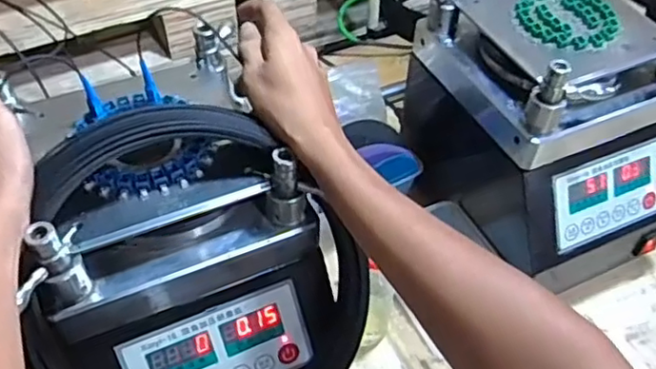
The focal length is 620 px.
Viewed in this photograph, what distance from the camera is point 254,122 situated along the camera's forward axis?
1.588 feet

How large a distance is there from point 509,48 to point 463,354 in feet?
1.173

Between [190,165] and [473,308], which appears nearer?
[473,308]

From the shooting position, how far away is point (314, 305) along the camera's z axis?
1.781ft

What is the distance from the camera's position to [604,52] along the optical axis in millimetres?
619

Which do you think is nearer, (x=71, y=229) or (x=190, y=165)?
(x=71, y=229)

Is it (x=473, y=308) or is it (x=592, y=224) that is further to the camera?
(x=592, y=224)

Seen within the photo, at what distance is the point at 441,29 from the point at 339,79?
0.558 feet

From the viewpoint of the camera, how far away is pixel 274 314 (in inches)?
21.07

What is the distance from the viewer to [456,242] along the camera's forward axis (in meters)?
0.391

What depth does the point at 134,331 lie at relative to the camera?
1.605ft

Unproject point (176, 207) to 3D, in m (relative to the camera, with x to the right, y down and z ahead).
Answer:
(-0.112, 0.019, 0.470)

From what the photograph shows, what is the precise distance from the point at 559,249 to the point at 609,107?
0.152m

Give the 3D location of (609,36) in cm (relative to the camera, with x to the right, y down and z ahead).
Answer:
(28.4, -14.6, 63.1)

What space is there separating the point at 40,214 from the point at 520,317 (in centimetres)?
32.0

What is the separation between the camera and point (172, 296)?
1.628 feet

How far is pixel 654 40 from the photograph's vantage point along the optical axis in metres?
0.648

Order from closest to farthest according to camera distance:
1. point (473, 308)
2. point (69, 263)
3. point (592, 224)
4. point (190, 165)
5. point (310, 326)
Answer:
point (473, 308) < point (69, 263) < point (190, 165) < point (310, 326) < point (592, 224)

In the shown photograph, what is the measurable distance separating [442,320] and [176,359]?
0.790 feet

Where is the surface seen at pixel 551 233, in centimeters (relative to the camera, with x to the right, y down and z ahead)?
(24.0, 5.4, 65.1)

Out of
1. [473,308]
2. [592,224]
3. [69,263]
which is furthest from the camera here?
[592,224]

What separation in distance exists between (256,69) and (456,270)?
0.225m

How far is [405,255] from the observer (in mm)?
396
